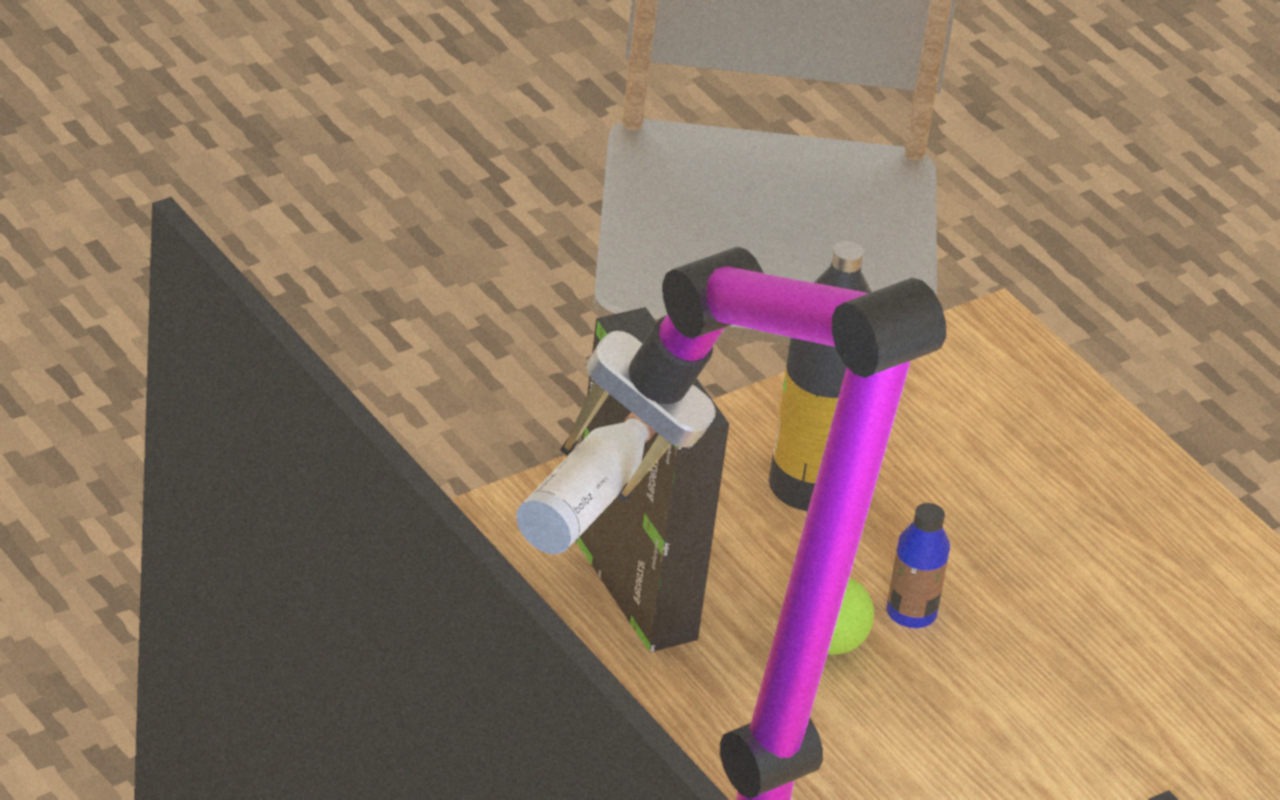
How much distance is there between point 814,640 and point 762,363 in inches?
92.49

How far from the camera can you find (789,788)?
3.962 metres

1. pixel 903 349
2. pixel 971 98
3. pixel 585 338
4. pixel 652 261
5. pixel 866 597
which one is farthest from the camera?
pixel 971 98

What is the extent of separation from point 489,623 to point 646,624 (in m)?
0.652

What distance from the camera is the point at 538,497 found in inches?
157.38

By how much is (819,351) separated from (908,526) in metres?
0.198

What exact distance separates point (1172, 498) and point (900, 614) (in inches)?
14.77

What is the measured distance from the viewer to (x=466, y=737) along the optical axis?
12.264 feet

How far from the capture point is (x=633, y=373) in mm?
3936

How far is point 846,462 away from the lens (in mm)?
3647

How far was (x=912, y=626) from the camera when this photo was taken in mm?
4343

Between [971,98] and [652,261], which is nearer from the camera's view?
[652,261]

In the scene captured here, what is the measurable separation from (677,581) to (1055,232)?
7.637 feet

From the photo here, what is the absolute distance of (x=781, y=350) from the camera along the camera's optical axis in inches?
242.78

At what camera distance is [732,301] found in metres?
3.773

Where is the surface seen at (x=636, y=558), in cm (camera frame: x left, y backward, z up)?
(0.3, -425.6, -15.6)

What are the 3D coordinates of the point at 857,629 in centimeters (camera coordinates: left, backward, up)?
(-21.5, -426.3, -22.7)

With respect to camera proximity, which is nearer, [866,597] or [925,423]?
[866,597]

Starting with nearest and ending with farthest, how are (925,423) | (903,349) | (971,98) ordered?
(903,349), (925,423), (971,98)

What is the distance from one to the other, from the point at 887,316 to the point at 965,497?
999 millimetres

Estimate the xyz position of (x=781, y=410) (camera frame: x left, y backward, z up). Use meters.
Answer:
(-0.145, -4.422, -0.011)

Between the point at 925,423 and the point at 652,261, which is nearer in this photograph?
the point at 925,423

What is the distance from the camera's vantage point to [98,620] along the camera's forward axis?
5608mm
